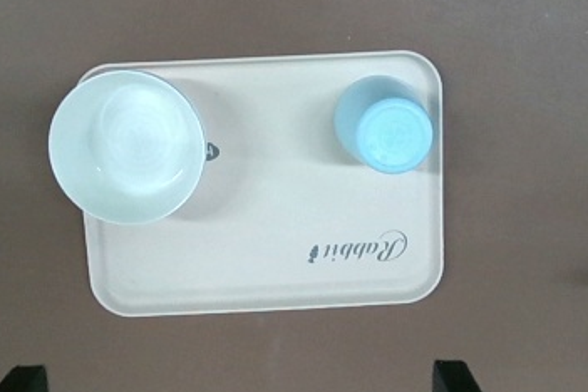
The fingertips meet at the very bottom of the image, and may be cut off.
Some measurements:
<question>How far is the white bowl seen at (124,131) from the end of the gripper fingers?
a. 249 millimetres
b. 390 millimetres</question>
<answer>b</answer>
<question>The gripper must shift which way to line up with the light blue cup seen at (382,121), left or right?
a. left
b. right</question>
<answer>b</answer>
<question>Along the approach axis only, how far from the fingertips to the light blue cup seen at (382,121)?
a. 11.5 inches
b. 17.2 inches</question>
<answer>a</answer>
